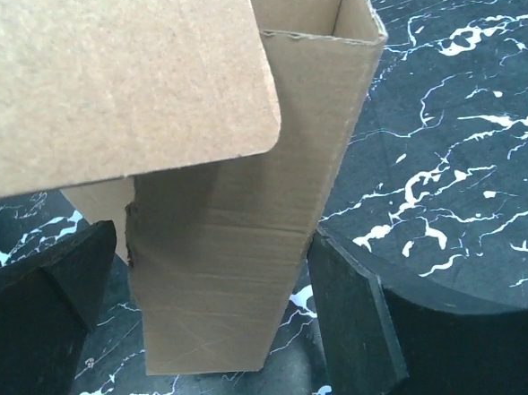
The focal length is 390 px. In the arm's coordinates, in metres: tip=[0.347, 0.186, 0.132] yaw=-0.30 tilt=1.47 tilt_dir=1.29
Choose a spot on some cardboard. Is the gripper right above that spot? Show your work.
Cardboard: at (223, 216)
Going straight down, the gripper lands at: (207, 229)
Gap right in the picture ≈ 0.010 m
Gap up in the picture ≈ -0.007 m (measured parallel to the ground, though from here the point appears above the landing spot)
Picture right, in the arm's axes = (cos(yaw), sin(yaw)) = (cos(-0.30), sin(-0.30)) = (0.955, -0.296)
Picture up, in the arm's axes = (-sin(yaw), cos(yaw)) = (0.296, 0.955)
Move = gap right × picture right + gap up × picture up = 0.010 × (0.955, -0.296) + (-0.007) × (0.296, 0.955) = (0.007, -0.010) m
Target = tip + move = (0.347, 0.186) + (0.007, -0.010) = (0.354, 0.176) m
Length of the move = √(0.007² + (-0.010)²) = 0.012 m
Lined up (within 0.02 m)? 0.012 < 0.02, so yes
